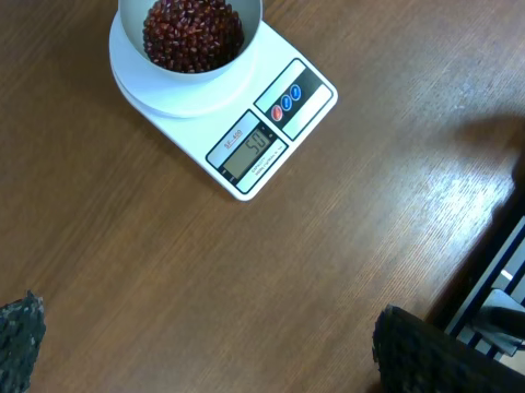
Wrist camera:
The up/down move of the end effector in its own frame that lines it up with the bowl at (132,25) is 2.8 in up.
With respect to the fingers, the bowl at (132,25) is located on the left.
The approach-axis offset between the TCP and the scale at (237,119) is 11.0 in.
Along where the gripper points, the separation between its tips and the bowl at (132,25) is 11.0 in.
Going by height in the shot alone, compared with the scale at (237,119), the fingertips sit lower.
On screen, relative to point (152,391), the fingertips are higher.
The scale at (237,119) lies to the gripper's right.
